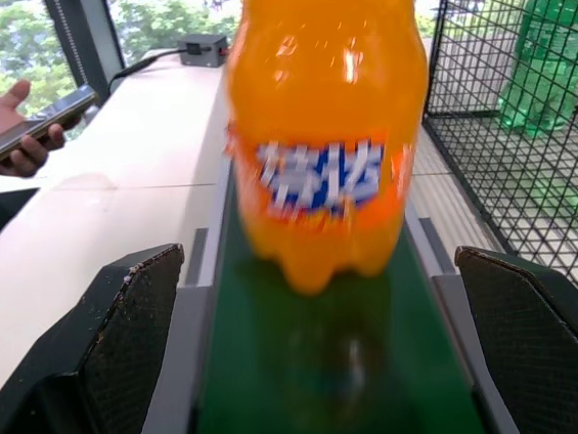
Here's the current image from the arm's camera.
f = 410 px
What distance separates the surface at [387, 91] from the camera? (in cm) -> 11.2 centimetres
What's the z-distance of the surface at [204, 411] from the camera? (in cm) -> 11.2 centimetres
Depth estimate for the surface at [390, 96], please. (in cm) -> 11.2 centimetres
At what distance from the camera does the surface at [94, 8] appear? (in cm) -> 80.3 centimetres
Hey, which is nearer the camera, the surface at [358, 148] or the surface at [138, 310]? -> the surface at [138, 310]
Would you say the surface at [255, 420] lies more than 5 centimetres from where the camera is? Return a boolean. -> true
